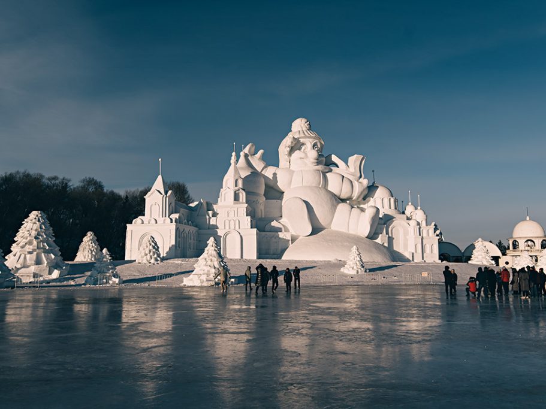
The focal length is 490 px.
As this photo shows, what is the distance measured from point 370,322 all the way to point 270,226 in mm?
39925

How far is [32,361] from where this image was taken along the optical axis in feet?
22.3

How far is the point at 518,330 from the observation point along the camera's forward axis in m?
9.78

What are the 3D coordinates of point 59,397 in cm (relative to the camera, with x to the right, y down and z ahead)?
(-220, 199, 506)

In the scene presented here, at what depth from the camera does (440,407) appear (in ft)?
15.2

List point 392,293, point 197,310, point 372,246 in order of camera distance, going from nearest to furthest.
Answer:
1. point 197,310
2. point 392,293
3. point 372,246

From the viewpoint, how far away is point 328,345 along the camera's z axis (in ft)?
25.9

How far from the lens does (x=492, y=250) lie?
6880cm

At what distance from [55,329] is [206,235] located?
130 feet

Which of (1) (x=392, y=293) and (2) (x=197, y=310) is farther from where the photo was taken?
(1) (x=392, y=293)

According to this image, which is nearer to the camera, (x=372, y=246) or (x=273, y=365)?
(x=273, y=365)

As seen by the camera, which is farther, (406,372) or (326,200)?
(326,200)

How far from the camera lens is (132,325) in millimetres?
10477

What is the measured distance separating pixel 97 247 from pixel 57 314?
32692 mm

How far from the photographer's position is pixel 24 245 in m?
33.6

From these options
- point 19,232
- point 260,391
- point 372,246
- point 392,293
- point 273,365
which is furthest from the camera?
point 372,246

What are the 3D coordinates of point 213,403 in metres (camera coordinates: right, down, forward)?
(-0.58, 1.95, 4.80)

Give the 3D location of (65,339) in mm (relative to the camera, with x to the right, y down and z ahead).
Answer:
(-3669, 2380, 8679)

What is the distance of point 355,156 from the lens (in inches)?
2362

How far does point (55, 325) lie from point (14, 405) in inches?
243

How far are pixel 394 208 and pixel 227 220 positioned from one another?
21.9 m

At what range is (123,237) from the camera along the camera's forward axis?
66903 mm

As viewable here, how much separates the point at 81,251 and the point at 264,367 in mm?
40677
